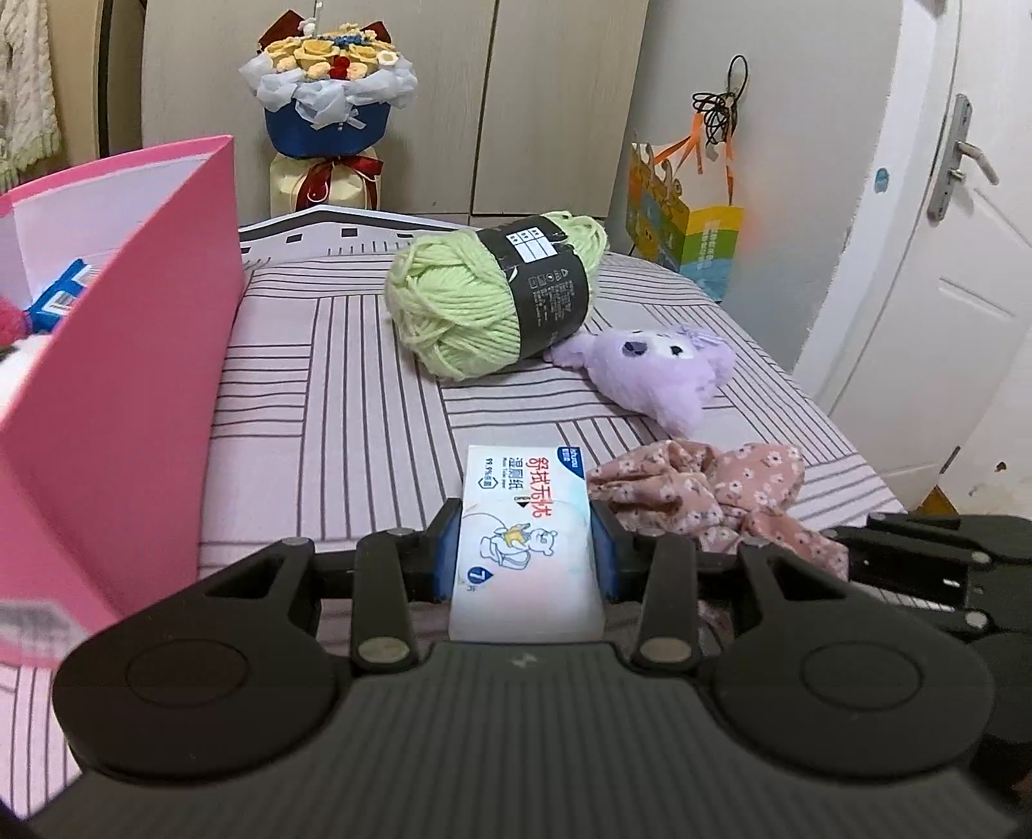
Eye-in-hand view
Locate the flower bouquet and estimate the distance from the camera (millimeters).
329,97, 517 millimeters
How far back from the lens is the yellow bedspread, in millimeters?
not in view
Where along the depth axis is the purple plush toy, counting from the camera, in millimeters?
237
Where in the image can you see a colourful paper bag?
687,226
